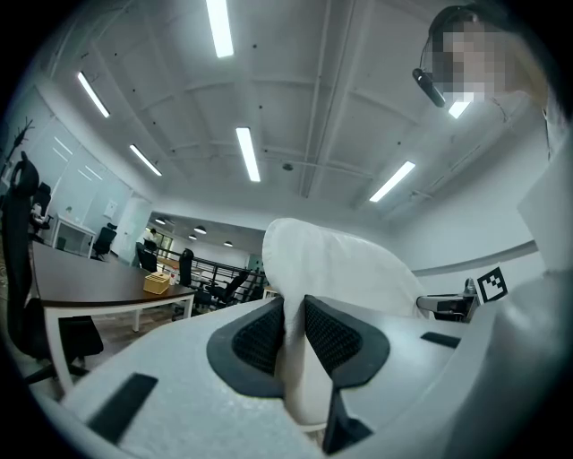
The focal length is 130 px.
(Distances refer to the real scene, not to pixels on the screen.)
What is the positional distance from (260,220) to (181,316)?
2724 mm

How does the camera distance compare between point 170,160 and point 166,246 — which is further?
point 166,246

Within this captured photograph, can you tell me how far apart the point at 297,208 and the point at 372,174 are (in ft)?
6.70

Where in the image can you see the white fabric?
(296,358)

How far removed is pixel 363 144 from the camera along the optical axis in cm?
211.1

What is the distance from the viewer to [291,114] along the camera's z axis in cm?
195.9

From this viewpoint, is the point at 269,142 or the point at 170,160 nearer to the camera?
the point at 269,142

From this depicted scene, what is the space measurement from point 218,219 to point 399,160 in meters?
4.60

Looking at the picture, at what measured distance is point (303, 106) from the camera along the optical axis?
5.870 feet

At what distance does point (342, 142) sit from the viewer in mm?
2207

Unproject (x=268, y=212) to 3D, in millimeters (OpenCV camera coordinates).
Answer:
(-599, -484, 3631)

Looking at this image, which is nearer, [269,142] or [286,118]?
[286,118]

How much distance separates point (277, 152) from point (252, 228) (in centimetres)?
194.8

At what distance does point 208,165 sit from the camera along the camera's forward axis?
3.47 meters

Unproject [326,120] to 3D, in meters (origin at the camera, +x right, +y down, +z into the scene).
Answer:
(0.572, -1.732, 1.767)

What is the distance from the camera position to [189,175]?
150.65 inches

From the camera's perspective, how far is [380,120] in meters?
1.60

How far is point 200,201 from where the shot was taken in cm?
367.8
